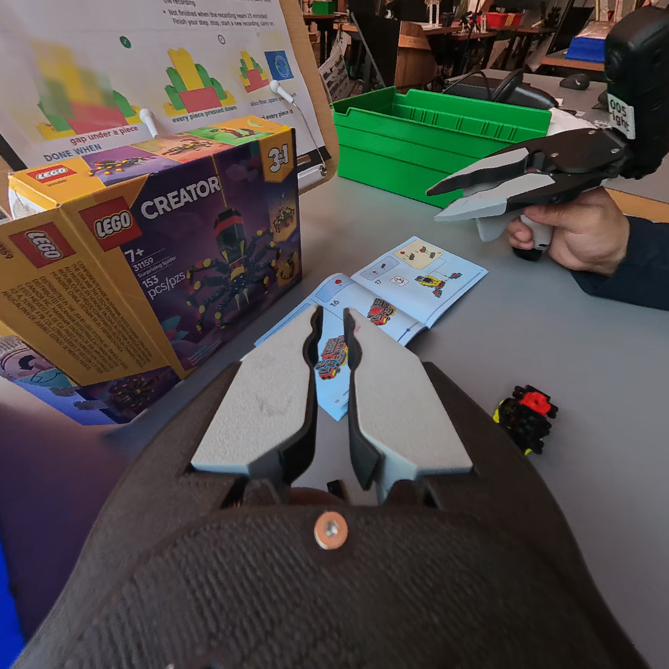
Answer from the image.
How far off is the point at (555, 446) from whoever took this picture?
Options: 0.141m | 0.200m | 0.070m | 0.100m
0.200m
Work out how far the point at (55, 446) is from the camera's viewpoint.
Options: 0.021m | 0.187m | 0.044m | 0.090m
0.187m
Say the depth of the point at (567, 160).
Options: 0.439m | 0.255m
0.255m
Compute the depth of the point at (559, 489) in camera coordinates.
Options: 0.467m | 0.292m | 0.182m | 0.748m
0.182m
Out of the point at (590, 327) and the point at (297, 368), which one is the farther away?
Options: the point at (297, 368) | the point at (590, 327)
the point at (590, 327)
How far apart, point to point, are the point at (567, 160) and the point at (297, 368)?
Options: 0.171m | 0.090m | 0.324m | 0.614m
0.324m
What's the range from the camera to the point at (414, 248)?
Options: 0.223m | 0.358m
0.358m
